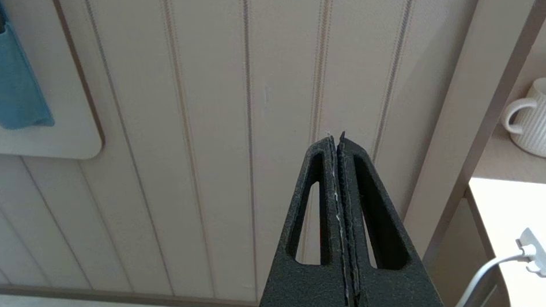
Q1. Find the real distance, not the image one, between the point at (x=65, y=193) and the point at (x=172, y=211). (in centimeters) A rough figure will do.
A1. 22 cm.

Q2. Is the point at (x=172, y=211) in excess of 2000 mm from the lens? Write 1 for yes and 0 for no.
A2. 0

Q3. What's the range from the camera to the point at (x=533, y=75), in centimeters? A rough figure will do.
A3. 56 cm.

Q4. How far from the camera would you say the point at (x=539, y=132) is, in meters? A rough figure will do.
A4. 0.52 m.

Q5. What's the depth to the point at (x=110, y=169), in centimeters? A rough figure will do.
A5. 75 cm.

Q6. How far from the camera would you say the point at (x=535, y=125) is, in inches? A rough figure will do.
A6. 20 in.

